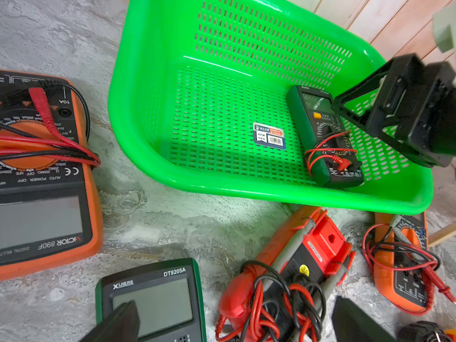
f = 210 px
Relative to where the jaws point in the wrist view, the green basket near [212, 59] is 4.4 inches up.
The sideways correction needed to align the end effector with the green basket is 1.3 inches to the left.
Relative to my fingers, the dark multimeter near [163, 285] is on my left.
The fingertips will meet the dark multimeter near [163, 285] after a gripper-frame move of 2.5 inches to the left, 2.6 inches down and 2.7 inches forward.
